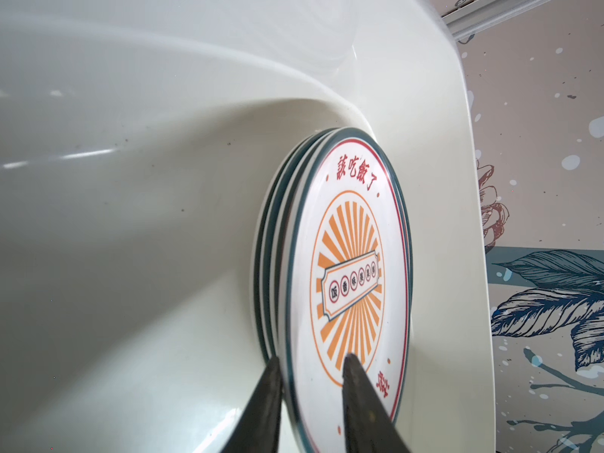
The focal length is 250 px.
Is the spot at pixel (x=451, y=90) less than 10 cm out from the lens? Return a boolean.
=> false
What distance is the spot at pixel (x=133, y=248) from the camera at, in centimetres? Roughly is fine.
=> approximately 9 cm
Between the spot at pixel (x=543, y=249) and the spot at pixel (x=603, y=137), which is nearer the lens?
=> the spot at pixel (x=603, y=137)
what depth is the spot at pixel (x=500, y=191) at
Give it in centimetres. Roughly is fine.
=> approximately 50 cm
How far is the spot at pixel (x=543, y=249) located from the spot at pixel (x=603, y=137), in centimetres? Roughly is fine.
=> approximately 20 cm
